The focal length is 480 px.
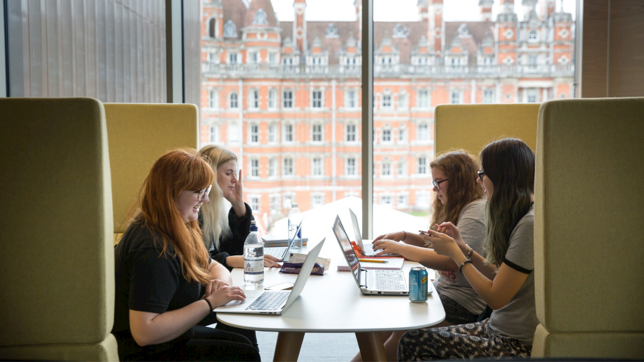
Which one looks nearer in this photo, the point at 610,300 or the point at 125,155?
the point at 610,300

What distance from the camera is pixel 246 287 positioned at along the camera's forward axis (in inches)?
67.0

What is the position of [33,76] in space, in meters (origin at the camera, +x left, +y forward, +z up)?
(1.76, 2.96, 0.64)

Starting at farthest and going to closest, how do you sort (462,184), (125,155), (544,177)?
(125,155), (462,184), (544,177)

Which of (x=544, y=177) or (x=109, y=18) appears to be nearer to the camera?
(x=544, y=177)

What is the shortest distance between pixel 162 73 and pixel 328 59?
1.27 metres

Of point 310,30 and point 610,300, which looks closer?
point 610,300

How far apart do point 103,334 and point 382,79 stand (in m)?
2.94

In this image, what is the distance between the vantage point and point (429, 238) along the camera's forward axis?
171 cm

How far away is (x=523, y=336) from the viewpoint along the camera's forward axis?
149 centimetres

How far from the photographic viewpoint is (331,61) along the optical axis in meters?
3.82

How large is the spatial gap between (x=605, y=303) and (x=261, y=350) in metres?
1.79

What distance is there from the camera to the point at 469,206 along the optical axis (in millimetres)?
1992

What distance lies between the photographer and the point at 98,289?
1208mm

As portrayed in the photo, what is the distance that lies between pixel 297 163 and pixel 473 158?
2.06 metres

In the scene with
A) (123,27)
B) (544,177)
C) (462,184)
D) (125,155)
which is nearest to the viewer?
(544,177)

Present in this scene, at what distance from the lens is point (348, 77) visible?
3.77 m

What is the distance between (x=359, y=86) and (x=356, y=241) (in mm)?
1779

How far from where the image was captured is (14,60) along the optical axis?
2.93m

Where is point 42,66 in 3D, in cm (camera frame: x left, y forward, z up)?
(172, 299, 71)

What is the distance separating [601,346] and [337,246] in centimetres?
138

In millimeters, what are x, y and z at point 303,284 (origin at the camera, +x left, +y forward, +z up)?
(58, 1565, -335)

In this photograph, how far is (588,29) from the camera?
329cm
